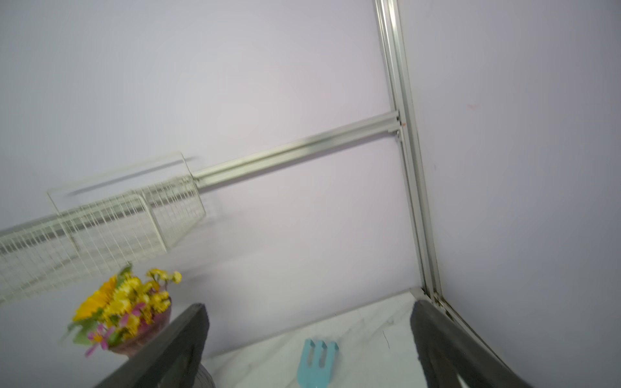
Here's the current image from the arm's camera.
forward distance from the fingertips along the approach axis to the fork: 16.1 cm
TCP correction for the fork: right: 1.8 cm and down: 36.0 cm
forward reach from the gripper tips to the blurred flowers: 14.6 cm
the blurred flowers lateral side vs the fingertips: left
